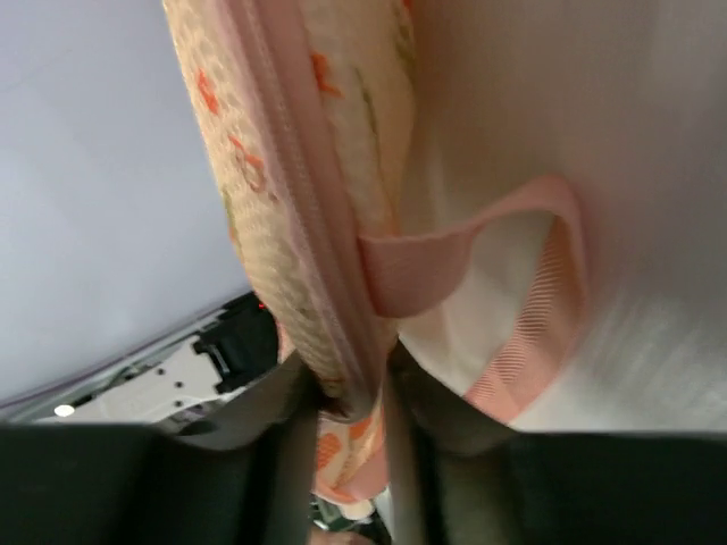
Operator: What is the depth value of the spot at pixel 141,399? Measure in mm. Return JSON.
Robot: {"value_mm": 437}
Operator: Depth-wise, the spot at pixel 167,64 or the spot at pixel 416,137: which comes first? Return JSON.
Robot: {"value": "spot at pixel 416,137"}
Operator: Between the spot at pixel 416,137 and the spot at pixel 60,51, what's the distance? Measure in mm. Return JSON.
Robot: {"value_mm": 550}
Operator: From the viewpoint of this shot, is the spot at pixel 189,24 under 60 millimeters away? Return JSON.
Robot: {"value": false}
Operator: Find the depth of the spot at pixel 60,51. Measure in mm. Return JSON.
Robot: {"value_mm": 497}
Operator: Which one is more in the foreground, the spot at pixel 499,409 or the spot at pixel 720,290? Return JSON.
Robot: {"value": "spot at pixel 720,290"}
